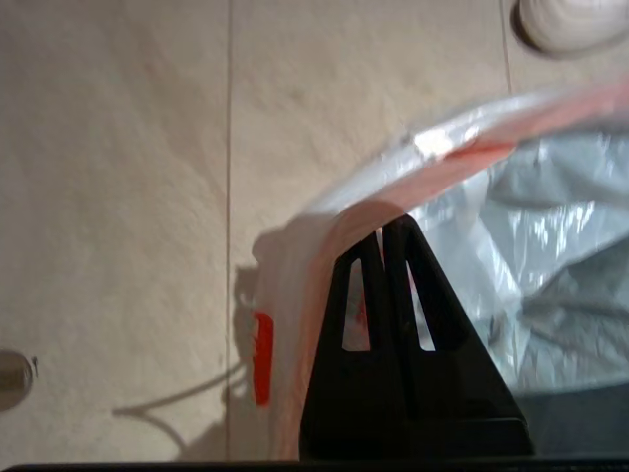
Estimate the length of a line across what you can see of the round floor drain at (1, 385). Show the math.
Real size ≈ 6.4 cm
Edge pixels: (0, 411), (3, 349)
Apparent size = √((3 − 0)² + (411 − 349)²) = 62 px
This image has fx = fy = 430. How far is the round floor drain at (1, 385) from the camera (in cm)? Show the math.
Distance = focal length × real size / apparent size = 430 × 6.4 / 62 = 44.4 cm
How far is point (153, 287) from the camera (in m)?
0.460
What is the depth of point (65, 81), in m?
0.487
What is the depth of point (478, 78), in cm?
48.1
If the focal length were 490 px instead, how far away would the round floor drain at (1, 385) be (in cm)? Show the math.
Distance = focal length × real size / apparent size = 490 × 6.4 / 62 = 50.6 cm
